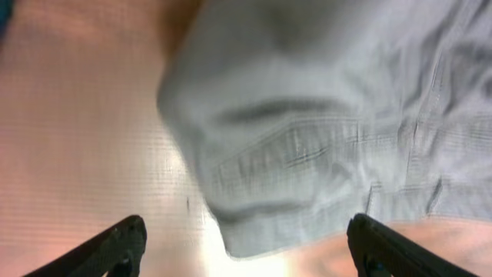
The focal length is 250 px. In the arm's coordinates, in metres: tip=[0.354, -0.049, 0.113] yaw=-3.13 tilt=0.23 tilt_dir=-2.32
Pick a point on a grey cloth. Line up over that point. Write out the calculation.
Grey cloth: pixel (325, 95)
Where the gripper would land: (224, 137)
Error right in the picture: about 0.086 m
Error up in the picture: about 0.035 m
Picture right, in the arm's axes = (cos(yaw), sin(yaw)) = (cos(-3.13), sin(-3.13)) = (-1.000, -0.012)
Picture up, in the arm's axes = (-sin(yaw), cos(yaw)) = (0.012, -1.000)
Move = error right * picture right + error up * picture up = 0.086 * (-1.000, -0.012) + 0.035 * (0.012, -1.000) = (-0.086, -0.036) m
Goal = tip + move = (0.354, -0.049) + (-0.086, -0.036) = (0.268, -0.085) m
Length of the move = sqrt((-0.086)^2 + (-0.036)^2) = 0.093 m
Lined up before moving (within 0.02 m)? 0.093 >= 0.02, so no
